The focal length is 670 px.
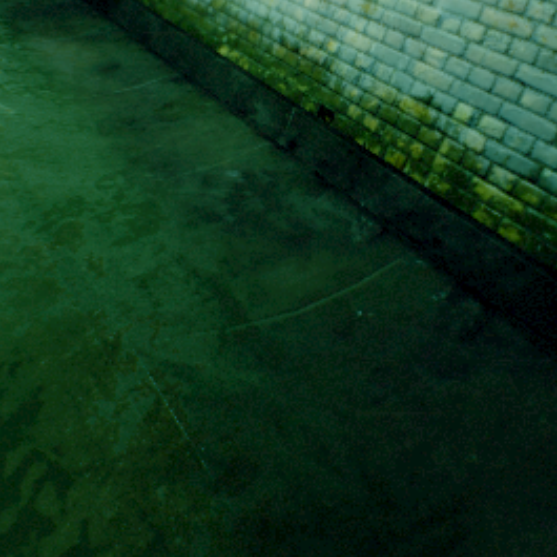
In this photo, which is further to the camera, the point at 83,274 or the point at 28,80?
the point at 28,80

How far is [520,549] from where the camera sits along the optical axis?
207 centimetres

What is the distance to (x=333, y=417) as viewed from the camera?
2379mm

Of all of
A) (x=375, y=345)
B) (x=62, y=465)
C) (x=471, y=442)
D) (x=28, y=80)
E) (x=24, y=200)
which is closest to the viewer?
(x=62, y=465)

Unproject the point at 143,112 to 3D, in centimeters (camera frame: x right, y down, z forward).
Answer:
(-86, -109, 430)

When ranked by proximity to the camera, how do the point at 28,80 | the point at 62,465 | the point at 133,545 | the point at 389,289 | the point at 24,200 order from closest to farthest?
1. the point at 133,545
2. the point at 62,465
3. the point at 389,289
4. the point at 24,200
5. the point at 28,80

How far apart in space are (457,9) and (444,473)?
2065mm

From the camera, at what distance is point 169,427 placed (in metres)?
2.22

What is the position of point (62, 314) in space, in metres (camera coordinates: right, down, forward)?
(-0.79, 0.10, 2.69)

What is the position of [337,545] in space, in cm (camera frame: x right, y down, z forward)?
(17, 67, 197)

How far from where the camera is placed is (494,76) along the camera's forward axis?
288 centimetres

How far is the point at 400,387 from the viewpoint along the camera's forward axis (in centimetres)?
253

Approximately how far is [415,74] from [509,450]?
72.3 inches

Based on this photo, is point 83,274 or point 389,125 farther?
point 389,125

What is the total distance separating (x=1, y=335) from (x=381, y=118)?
2.03m

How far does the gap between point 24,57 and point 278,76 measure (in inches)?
80.5

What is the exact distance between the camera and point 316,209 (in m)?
3.38

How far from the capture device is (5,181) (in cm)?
347

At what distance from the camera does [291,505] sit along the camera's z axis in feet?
6.69

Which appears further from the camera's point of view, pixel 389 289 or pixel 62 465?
pixel 389 289

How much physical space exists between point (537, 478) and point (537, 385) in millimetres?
360

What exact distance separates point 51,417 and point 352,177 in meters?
1.88

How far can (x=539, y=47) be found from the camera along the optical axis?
2690 millimetres
